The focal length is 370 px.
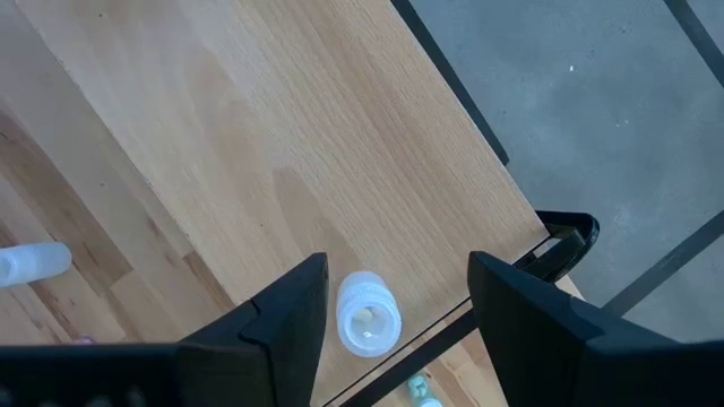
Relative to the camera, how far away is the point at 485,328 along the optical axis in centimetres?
9.3

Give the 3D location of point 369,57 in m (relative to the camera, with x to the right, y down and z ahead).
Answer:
(0.000, -0.098, 0.243)

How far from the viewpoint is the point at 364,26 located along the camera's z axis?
0.799ft

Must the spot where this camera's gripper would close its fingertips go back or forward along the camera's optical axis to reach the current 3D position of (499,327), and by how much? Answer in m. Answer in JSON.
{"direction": "back", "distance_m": 0.024}

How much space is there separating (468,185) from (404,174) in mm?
44

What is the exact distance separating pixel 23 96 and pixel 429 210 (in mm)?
413

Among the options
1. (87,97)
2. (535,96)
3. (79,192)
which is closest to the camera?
(87,97)

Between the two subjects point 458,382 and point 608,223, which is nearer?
point 458,382

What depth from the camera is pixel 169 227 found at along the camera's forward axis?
37.1cm

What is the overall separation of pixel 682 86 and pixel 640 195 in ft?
1.41

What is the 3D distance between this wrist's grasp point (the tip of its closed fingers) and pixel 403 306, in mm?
142

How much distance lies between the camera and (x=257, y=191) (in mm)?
234

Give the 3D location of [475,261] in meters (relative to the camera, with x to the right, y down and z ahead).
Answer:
(0.029, 0.016, 0.100)

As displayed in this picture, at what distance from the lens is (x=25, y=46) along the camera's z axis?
14.12 inches

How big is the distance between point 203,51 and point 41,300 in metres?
0.32

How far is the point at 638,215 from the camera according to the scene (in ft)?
4.22

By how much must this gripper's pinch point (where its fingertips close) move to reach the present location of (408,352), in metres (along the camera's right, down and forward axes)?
(0.014, 0.074, 0.120)

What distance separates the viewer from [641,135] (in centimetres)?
128.9

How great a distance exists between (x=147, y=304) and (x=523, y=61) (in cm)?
129.4

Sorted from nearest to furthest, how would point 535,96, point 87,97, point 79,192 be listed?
point 87,97 → point 79,192 → point 535,96

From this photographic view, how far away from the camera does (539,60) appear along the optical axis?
1.25 metres

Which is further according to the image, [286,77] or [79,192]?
[79,192]

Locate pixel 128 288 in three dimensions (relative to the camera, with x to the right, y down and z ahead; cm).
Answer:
(-24.4, 8.5, 36.6)

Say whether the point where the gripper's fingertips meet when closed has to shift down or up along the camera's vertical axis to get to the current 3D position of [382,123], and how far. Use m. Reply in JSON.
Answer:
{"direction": "up", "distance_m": 0.072}

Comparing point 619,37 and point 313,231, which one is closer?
point 313,231

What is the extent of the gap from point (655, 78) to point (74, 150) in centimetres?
166.4

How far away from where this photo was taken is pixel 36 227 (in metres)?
0.36
